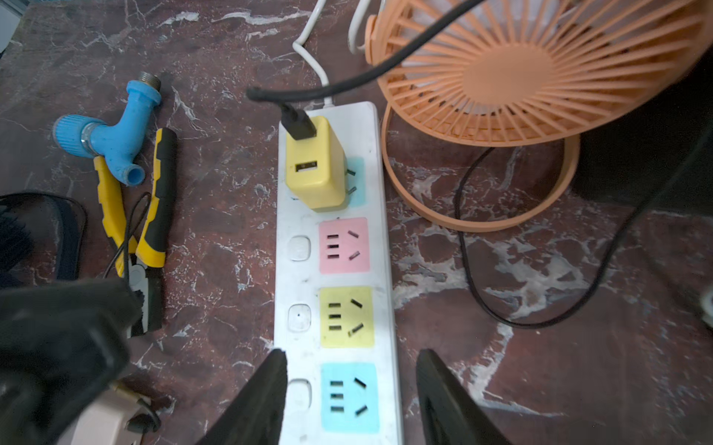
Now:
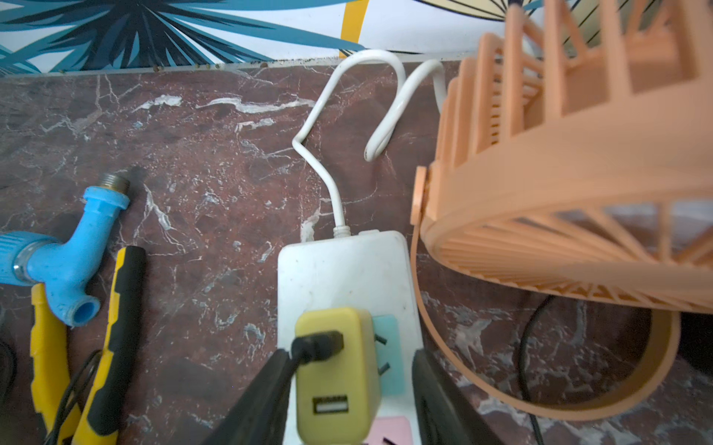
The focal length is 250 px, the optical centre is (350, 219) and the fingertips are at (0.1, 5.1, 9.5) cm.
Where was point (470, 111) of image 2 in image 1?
out of view
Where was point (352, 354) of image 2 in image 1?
[320, 140]
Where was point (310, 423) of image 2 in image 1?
[293, 176]
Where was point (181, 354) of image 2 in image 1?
[207, 206]
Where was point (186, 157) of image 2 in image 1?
[205, 63]
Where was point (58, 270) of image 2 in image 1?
[113, 142]
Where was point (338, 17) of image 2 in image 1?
out of view
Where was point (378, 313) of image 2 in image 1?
[351, 156]
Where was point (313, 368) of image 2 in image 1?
[296, 145]
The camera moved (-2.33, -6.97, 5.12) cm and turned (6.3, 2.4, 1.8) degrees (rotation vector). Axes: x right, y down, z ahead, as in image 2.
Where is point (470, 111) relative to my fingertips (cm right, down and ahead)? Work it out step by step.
Match in image 1: out of view, so can't triangulate
Depth by eye ≈ 8.4 cm
Right of the camera ≈ 4.0 cm
Down from the camera ≈ -3.4 cm
Offset = (right, down, depth) - fingertips = (4.0, -3.4, 8.4) - (0.1, 5.1, 9.5) = (3.9, -8.5, -1.1) cm
Is that point where the fingertips would close? no
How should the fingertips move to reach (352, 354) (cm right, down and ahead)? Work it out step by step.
Match in image 1: (320, 140)
Lens distortion: small, but non-square pixels can throw off triangulation
Depth by eye ≈ 8.8 cm
Right of the camera ≈ 0.1 cm
Down from the camera ≈ 4.4 cm
Offset = (right, down, depth) - fingertips = (0.1, 4.4, 8.8) - (0.1, 5.1, 9.5) = (0.0, -0.7, -0.7) cm
Is that point where the fingertips would close? yes
